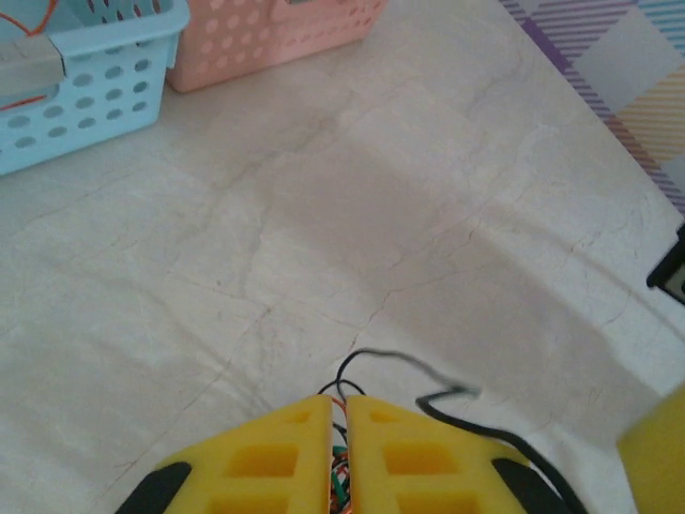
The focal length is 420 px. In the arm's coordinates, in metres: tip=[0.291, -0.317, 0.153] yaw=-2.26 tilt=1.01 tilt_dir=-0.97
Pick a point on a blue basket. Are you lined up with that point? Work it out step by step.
Blue basket: at (115, 45)
Spot straight below the gripper: (227, 455)
Error right in the picture ≈ -0.080 m
Error up in the picture ≈ 0.146 m
Picture right, in the arm's axes = (cos(yaw), sin(yaw)) = (cos(-2.26), sin(-2.26)) = (-0.636, -0.772)
Picture up, in the arm's axes = (-sin(yaw), cos(yaw)) = (0.772, -0.636)
Move = error right × picture right + error up × picture up = -0.080 × (-0.636, -0.772) + 0.146 × (0.772, -0.636) = (0.164, -0.031) m
Target = tip + move = (0.291, -0.317) + (0.164, -0.031) = (0.455, -0.348) m
Distance to move = √(0.164² + (-0.031)²) = 0.167 m
Lined up (within 0.02 m)? 0.167 ≥ 0.02, so no
